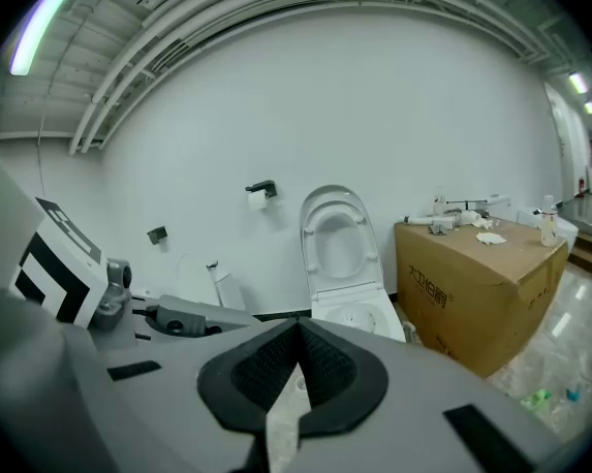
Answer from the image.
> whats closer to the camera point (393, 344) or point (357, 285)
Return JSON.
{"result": "point (393, 344)"}
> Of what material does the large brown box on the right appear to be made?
The large brown box appears to be made of cardboard.
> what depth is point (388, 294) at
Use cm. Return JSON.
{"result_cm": 108.8}
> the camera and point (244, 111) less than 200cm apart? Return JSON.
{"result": true}
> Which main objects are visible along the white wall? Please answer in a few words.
Toilet, toilet paper roll, brown box
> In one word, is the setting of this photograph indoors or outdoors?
Indoors
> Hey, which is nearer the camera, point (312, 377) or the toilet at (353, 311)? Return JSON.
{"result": "point (312, 377)"}
